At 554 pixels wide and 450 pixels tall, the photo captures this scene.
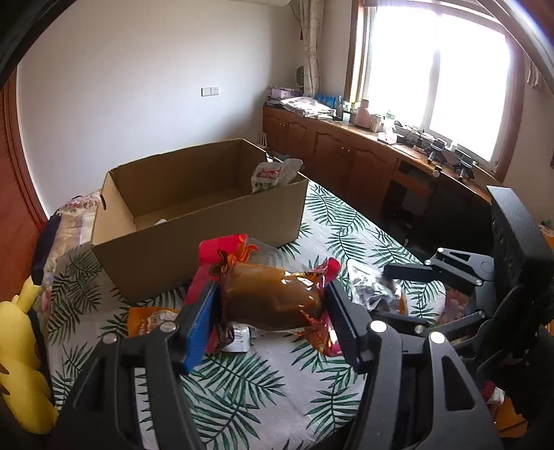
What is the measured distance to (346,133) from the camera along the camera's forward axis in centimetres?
135.4

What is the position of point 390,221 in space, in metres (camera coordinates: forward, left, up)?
(1.486, -0.893, 0.069)

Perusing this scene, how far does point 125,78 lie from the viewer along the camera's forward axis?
110.1 cm

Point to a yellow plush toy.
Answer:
(21, 363)

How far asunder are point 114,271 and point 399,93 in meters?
2.03

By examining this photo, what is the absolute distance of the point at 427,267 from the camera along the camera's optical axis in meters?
0.17

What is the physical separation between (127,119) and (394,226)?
2.41m

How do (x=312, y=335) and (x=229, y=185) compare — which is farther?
(x=229, y=185)

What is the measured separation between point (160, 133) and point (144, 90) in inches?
18.43

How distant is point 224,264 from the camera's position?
0.408ft

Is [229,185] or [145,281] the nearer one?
[145,281]

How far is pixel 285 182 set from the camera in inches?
11.38

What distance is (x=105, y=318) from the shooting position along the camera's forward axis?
8.70 inches

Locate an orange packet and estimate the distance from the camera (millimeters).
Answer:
(150, 321), 220 millimeters

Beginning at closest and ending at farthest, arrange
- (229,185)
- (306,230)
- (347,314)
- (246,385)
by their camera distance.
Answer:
(347,314) < (246,385) < (306,230) < (229,185)

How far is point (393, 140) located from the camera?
1198mm

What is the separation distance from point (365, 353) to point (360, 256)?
12.80 inches

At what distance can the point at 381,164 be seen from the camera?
1218mm

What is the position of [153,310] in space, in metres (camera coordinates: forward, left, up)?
(0.242, 0.166, -0.110)

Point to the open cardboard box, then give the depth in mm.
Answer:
[208, 222], 248 mm
